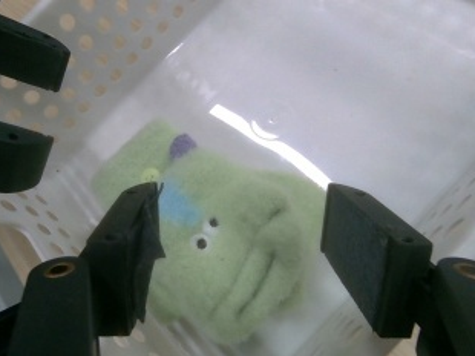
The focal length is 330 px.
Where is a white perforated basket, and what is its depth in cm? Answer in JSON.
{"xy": [374, 92], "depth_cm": 19.0}
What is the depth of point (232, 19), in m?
0.234
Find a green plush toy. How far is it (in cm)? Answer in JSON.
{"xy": [241, 212], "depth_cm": 13.9}
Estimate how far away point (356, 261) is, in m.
0.080
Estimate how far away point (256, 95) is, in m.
0.211
